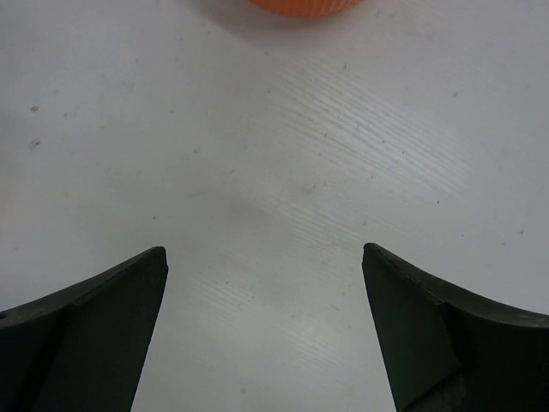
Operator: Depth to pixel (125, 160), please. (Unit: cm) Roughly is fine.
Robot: Roughly 26 centimeters
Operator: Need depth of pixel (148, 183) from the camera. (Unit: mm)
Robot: Roughly 266 millimeters
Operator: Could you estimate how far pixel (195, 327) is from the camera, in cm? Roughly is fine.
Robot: Roughly 28 centimeters
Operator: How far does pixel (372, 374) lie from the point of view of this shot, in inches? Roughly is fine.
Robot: Roughly 12 inches
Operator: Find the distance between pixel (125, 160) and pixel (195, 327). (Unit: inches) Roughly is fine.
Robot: Roughly 6 inches
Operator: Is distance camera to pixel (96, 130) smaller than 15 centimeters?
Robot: No
